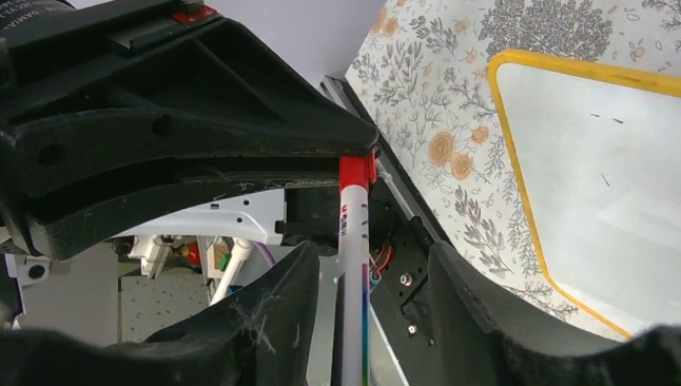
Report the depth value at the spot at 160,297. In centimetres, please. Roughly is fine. Around 251 centimetres.
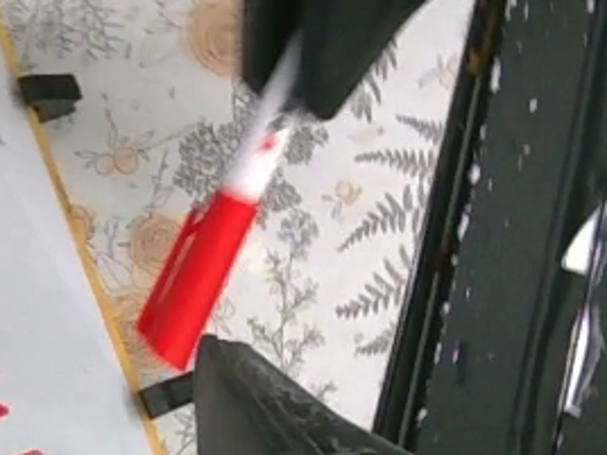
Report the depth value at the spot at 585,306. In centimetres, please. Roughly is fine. Around 48 centimetres.
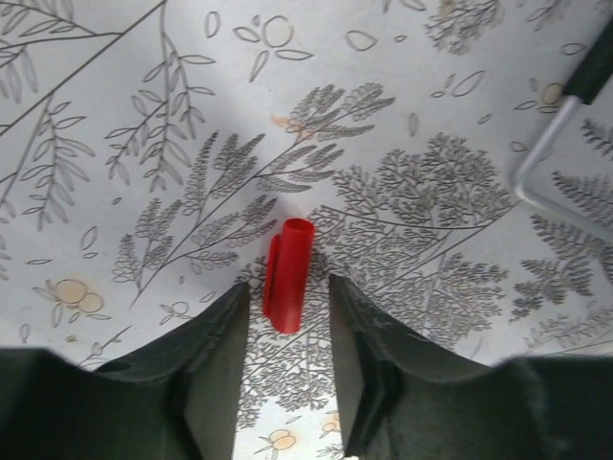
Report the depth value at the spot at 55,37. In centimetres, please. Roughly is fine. Around 10 centimetres.
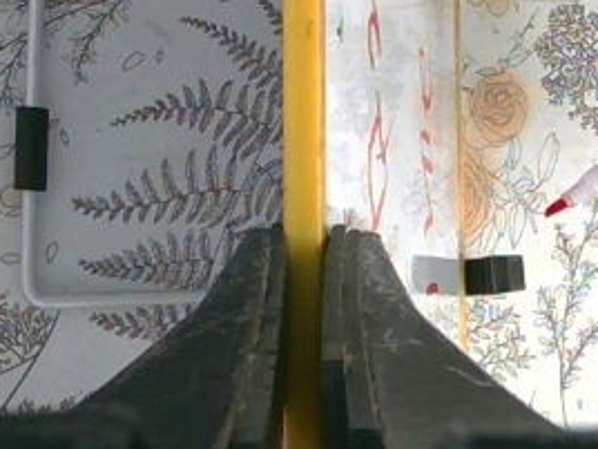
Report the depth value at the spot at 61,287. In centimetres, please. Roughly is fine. Around 31 centimetres.
